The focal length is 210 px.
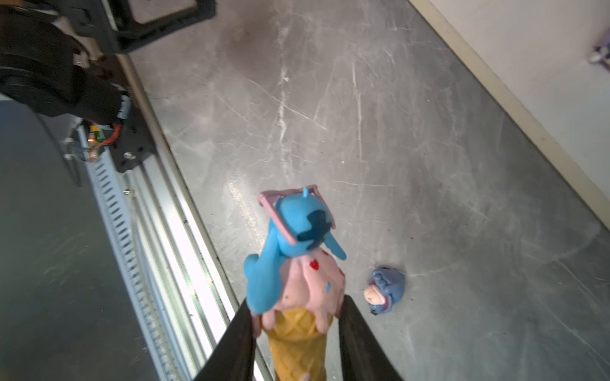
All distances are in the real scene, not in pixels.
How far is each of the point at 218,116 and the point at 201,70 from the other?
7.9 centimetres

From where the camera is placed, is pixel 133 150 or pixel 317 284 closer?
pixel 317 284

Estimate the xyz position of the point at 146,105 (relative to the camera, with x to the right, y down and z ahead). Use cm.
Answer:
(-24.5, -12.2, 34.5)

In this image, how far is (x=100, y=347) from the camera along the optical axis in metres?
0.303

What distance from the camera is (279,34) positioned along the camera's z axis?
0.311 m

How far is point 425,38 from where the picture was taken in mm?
269

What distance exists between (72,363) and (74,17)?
421 millimetres

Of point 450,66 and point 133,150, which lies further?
point 133,150

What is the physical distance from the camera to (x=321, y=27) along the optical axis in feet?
0.980

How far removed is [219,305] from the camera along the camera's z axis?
0.921ft

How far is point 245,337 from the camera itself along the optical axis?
0.219 feet

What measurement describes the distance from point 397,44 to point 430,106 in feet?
0.288

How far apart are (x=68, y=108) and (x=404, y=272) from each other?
0.457 m

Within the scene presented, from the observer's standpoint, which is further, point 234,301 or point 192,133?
point 192,133

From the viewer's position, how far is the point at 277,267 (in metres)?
0.072

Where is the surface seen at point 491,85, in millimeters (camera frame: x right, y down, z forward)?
(177, -86, 195)

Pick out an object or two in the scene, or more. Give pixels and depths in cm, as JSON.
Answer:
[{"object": "little grey donkey", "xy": [385, 290], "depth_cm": 21.6}, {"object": "grey floor", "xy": [396, 148], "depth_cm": 26.0}, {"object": "blue toy", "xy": [298, 228], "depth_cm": 7.4}]

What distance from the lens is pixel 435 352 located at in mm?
227
